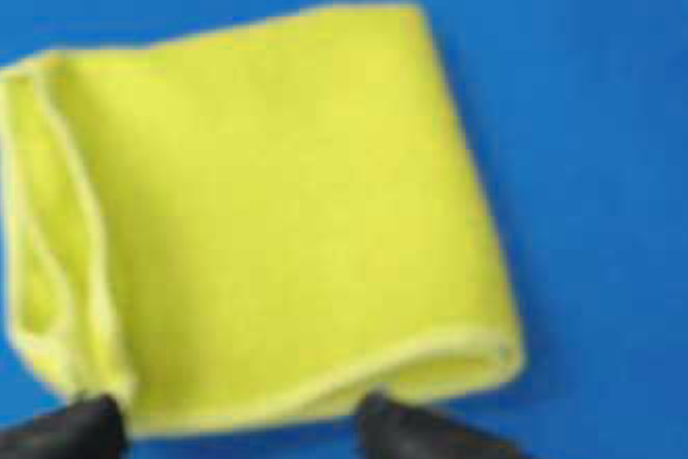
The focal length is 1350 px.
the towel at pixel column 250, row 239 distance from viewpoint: 40.2 centimetres.
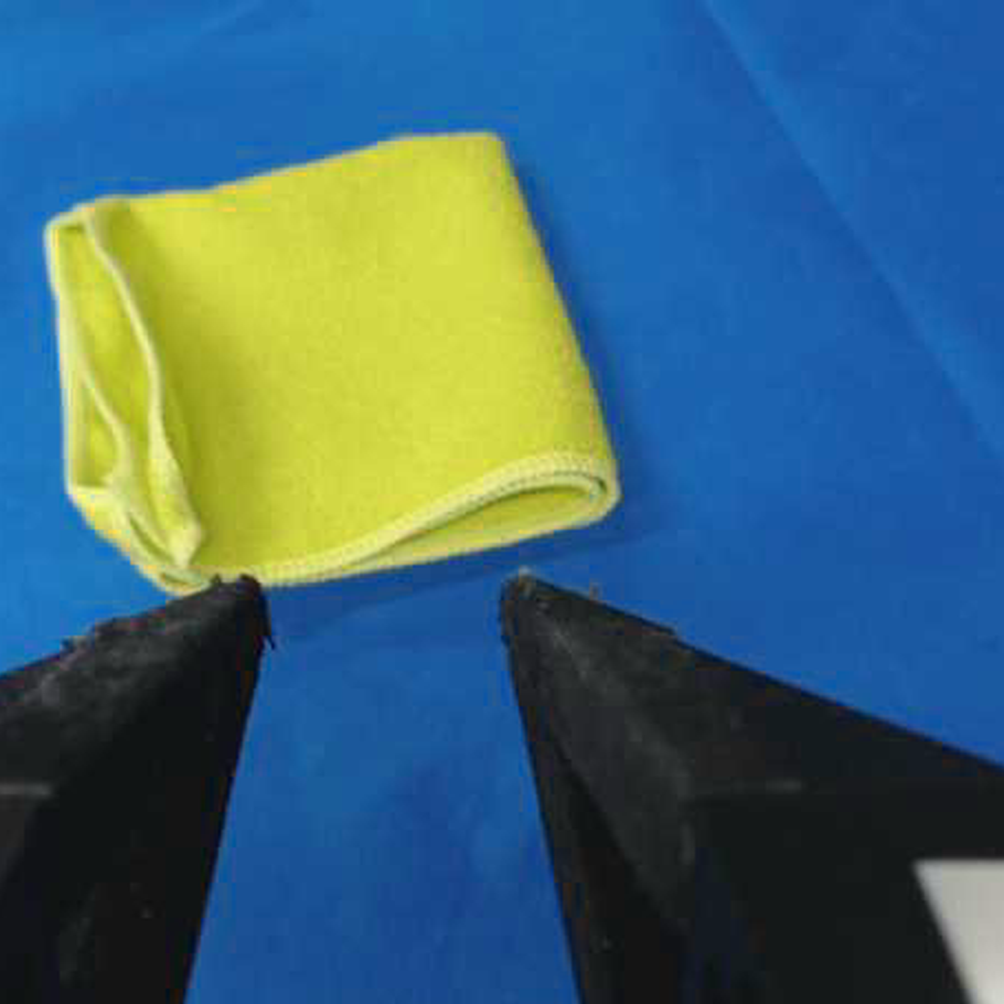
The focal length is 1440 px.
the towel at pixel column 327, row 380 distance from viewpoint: 39.7 centimetres.
